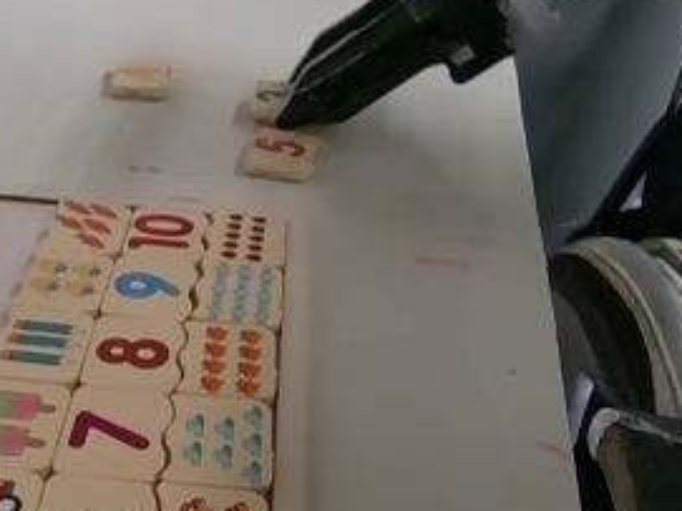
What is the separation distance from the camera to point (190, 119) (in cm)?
44.8

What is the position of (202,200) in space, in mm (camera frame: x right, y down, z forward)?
(-54, -21, 385)

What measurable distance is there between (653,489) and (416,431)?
0.615 ft

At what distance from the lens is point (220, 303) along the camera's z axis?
1.031 ft

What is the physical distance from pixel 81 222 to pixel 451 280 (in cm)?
13.2

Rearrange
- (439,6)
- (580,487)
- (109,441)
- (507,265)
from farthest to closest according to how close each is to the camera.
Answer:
(439,6) > (507,265) > (580,487) > (109,441)

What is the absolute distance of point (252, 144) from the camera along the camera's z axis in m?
0.425

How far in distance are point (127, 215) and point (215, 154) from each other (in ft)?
0.250

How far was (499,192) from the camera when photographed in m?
0.425

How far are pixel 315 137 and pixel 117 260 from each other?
0.454 ft

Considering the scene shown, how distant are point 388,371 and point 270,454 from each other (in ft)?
0.197

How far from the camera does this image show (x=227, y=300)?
316mm

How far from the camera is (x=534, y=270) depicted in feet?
1.224

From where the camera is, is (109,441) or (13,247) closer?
(109,441)

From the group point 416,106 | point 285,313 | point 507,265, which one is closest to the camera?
point 285,313

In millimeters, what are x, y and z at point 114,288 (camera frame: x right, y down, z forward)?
(-73, 10, 313)

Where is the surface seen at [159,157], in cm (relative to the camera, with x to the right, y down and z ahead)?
(-7.5, -4.1, 41.2)

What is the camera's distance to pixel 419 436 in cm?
28.3

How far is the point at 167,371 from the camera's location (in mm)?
280

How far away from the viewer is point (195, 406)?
26.9 cm

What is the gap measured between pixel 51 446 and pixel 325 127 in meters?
0.247

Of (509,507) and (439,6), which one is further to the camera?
(439,6)

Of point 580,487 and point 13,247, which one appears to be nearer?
point 580,487
